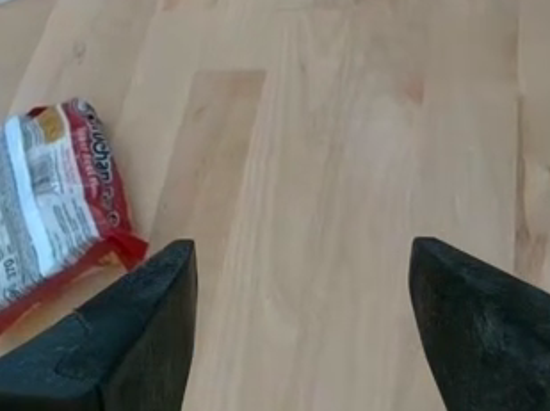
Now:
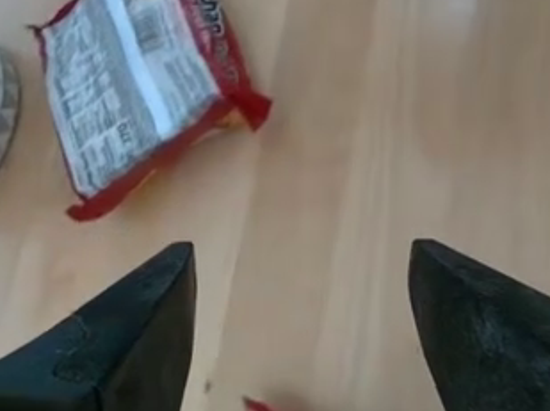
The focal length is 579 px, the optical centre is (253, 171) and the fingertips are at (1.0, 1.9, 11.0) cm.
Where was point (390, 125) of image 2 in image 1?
[249, 271]
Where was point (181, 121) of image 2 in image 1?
[62, 260]
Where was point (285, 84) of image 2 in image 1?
[161, 231]
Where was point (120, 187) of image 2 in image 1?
[0, 320]
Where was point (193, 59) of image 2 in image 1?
[78, 204]
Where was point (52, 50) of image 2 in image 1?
out of view
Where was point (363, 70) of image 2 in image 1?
[230, 222]
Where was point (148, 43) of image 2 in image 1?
[41, 186]
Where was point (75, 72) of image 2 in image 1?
out of view
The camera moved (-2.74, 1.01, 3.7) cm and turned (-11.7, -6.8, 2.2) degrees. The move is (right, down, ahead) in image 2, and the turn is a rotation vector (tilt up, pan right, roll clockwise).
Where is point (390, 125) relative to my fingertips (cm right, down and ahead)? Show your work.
Match in image 1: (249, 271)
Lens distortion: small
With the camera's turn undone = (249, 271) rotated by (11.7, 6.8, -2.2) degrees = (319, 151)
Shift in x = 319 − 390 = -71 px
Pixels from centre = 319 − 253 = 66 px
Depth = (focal length × move right − pixels from centre × move ahead) / shift = (579 × (-2.74) − 66 × 3.7) / (-71) = (-1586.46 − 244.2) / (-71) = -1830.66 / (-71) = 25.8 cm
Right of the camera = (x − centre x) × depth / focal length = (390 − 253) × 25.8 / 579 = 6.1 cm
Down from the camera = (y − centre y) × depth / focal length = (125 − 171) × 25.8 / 579 = -2.0 cm
Offset = (right, down, depth) − fingertips = (6.1, -2.0, 25.8) − (1.0, 1.9, 11.0) = (5.1, -3.9, 14.8) cm
Between the fingers? no
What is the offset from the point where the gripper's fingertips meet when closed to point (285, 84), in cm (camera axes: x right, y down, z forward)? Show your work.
Match in image 1: (161, 231)
Lens distortion: small
With the camera's turn undone = (161, 231) rotated by (11.7, 6.8, -2.2) degrees = (231, 114)
Shift in x = 231 − 285 = -54 px
Pixels from centre = 231 − 253 = -22 px
Depth = (focal length × move right − pixels from centre × move ahead) / shift = (579 × (-2.74) − (-22) × 3.7) / (-54) = (-1586.46 − (-81.4)) / (-54) = -1505.06 / (-54) = 27.9 cm
Right of the camera = (x − centre x) × depth / focal length = (285 − 253) × 27.9 / 579 = 1.5 cm
Down from the camera = (y − centre y) × depth / focal length = (84 − 171) × 27.9 / 579 = -4.2 cm
Offset = (right, down, depth) − fingertips = (1.5, -4.2, 27.9) − (1.0, 1.9, 11.0) = (0.5, -6.1, 16.9) cm
Between the fingers? no
